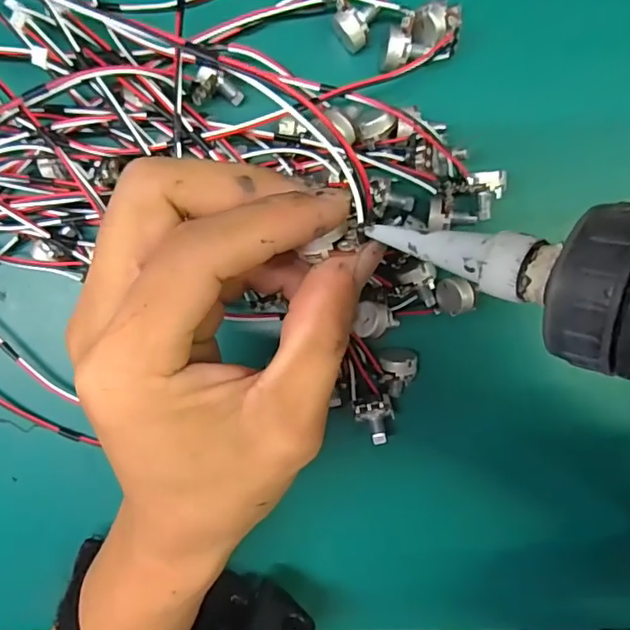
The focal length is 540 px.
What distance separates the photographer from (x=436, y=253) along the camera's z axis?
0.126 m

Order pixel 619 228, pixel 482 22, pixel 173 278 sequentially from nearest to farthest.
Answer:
pixel 619 228 → pixel 173 278 → pixel 482 22

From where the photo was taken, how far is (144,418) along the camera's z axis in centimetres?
13.0

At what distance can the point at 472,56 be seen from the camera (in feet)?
0.815

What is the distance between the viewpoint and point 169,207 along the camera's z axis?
0.142 m

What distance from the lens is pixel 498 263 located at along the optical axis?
114 millimetres

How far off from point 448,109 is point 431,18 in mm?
39

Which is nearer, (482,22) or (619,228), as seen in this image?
(619,228)

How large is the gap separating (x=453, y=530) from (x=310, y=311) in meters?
0.150

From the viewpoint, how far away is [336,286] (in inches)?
5.77

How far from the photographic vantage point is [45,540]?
0.254 metres

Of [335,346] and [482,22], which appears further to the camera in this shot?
[482,22]

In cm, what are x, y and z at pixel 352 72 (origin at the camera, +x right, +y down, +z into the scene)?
(1.5, -10.5, 24.4)

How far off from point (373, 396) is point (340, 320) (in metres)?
0.090

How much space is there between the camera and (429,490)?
246 mm

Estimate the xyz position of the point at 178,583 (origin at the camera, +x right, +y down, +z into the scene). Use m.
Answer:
(-0.045, 0.088, 0.171)

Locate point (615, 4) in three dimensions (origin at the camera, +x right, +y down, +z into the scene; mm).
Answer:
(124, -129, 245)

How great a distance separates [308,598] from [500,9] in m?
0.278

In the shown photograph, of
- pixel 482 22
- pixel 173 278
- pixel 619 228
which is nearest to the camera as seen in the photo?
pixel 619 228

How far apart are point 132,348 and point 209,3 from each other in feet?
0.570

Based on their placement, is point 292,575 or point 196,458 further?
point 292,575

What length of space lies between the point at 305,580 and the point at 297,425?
0.147 metres

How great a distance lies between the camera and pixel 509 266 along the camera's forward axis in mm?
113
